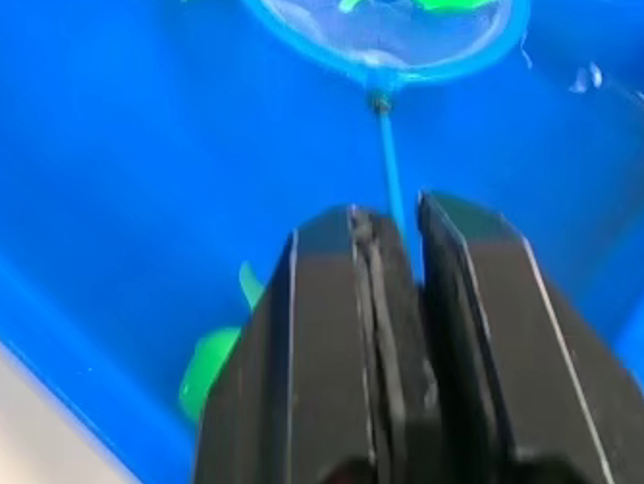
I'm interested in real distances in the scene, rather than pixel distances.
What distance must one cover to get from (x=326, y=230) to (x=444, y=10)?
0.407ft

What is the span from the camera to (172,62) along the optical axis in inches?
8.76

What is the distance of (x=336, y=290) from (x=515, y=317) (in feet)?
0.053

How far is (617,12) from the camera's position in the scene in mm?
217

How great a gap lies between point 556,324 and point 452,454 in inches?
0.56

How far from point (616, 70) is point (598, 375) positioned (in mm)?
188

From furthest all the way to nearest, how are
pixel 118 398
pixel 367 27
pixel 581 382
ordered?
pixel 367 27 → pixel 118 398 → pixel 581 382

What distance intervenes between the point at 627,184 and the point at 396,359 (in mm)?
173

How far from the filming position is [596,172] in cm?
21.6

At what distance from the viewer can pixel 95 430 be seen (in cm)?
11.5

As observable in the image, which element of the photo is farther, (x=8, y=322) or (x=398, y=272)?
(x=8, y=322)

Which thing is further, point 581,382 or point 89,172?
point 89,172

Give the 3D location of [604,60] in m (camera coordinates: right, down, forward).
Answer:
(0.087, -0.056, 0.227)

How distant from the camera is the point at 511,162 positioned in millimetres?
217

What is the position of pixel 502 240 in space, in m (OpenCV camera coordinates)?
(0.018, 0.000, 0.074)

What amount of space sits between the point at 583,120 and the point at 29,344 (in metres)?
0.169

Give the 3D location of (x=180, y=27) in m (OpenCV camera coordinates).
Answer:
(-0.043, -0.065, 0.228)

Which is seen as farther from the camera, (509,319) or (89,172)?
(89,172)

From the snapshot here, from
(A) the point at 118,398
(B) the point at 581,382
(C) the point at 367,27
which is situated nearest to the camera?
(B) the point at 581,382

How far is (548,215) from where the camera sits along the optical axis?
0.211 metres

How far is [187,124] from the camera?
0.703 feet

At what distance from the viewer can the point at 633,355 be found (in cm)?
13.1

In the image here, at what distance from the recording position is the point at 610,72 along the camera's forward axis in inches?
8.96
